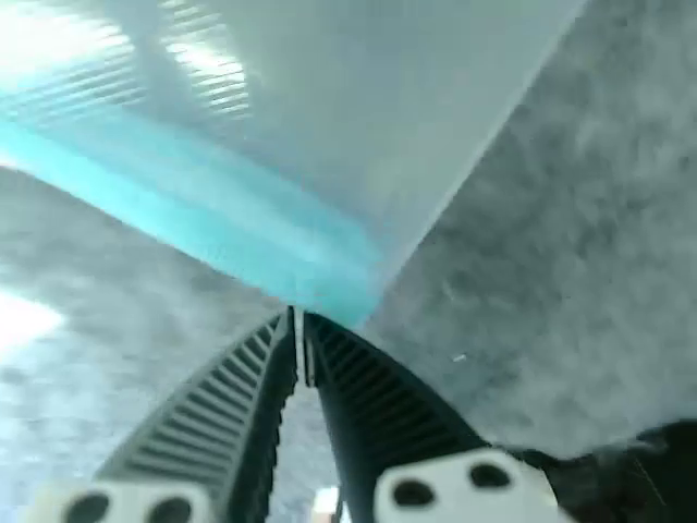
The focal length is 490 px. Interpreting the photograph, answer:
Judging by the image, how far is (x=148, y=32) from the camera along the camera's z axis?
0.118 m

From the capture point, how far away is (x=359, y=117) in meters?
0.134

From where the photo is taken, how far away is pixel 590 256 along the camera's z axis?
0.165 m

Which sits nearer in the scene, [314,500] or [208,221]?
[208,221]

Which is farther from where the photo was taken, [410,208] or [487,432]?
[487,432]

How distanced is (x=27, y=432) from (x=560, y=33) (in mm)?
227

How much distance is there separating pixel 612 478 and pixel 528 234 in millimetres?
149

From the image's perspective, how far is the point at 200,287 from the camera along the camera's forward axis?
0.527 feet

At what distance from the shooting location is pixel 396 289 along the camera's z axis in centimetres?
16.7

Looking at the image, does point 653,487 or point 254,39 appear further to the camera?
point 653,487

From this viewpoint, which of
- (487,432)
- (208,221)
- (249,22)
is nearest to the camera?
(249,22)

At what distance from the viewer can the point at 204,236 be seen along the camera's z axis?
0.143m

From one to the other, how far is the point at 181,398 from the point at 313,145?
0.074 meters

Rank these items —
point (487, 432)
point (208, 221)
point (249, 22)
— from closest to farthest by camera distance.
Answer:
point (249, 22) → point (208, 221) → point (487, 432)

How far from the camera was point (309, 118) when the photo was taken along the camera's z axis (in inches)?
5.25

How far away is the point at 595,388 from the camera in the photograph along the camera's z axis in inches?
7.91

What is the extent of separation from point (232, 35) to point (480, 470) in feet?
0.359

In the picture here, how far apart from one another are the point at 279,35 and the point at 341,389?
0.086 m

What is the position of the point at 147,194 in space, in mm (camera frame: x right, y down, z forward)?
(-55, -19, 136)

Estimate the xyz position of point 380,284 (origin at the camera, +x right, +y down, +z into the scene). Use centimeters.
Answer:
(1.1, 0.7, 16.2)

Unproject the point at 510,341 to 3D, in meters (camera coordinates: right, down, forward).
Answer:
(0.061, 0.029, 0.184)

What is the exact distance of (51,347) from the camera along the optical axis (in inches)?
6.70

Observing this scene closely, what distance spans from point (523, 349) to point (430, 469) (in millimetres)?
123
